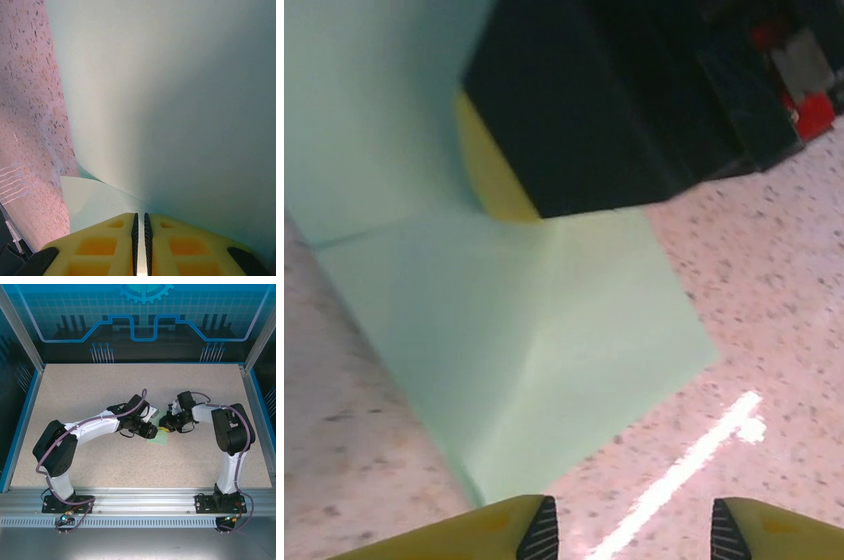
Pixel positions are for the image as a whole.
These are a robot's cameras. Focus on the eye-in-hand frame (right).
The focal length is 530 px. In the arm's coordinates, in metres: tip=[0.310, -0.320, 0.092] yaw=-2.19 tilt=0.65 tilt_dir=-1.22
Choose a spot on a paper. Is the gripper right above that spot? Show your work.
Paper: pixel (532, 341)
Where the gripper would land: (535, 445)
Offset right in the picture ≈ -0.002 m
Offset up in the picture ≈ 0.033 m
Picture right, in the arm's axes = (cos(yaw), sin(yaw)) = (cos(-2.19), sin(-2.19)) = (-0.580, -0.814)
Picture up, in the arm's axes = (-sin(yaw), cos(yaw)) = (0.814, -0.580)
Move = offset right × picture right + offset up × picture up = -0.002 × (-0.580, -0.814) + 0.033 × (0.814, -0.580) = (0.028, -0.018) m
Goal = tip + move = (0.310, -0.320) + (0.028, -0.018) = (0.338, -0.338) m
Length of the move = √(0.028² + (-0.018)²) = 0.033 m
Lined up (within 0.02 m)? 0.033 ≥ 0.02, so no
